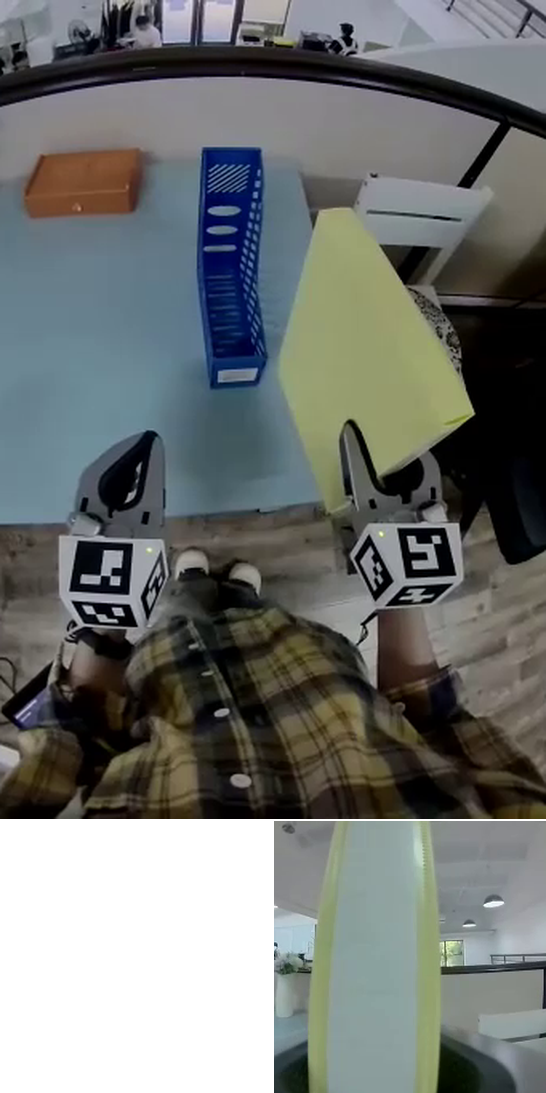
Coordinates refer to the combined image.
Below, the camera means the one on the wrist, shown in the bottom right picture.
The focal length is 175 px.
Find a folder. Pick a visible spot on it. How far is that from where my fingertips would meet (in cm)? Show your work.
Where the fingertips would meet: at (375, 1019), depth ≈ 10.7 cm
Folder: at (371, 934), depth ≈ 6.2 cm
Forward = object depth - fingertip depth = 6.2 - 10.7 = -4.5 cm
Right of the fingertips ≈ 0.2 cm
Down from the fingertips ≈ -5.4 cm
Total distance = sqrt(forward^2 + right^2 + down^2) = sqrt((-4.5)^2 + 0.2^2 + (-5.4)^2) = 7.0 cm
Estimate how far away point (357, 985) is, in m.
0.058
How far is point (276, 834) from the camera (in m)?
2.948
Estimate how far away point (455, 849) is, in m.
3.700
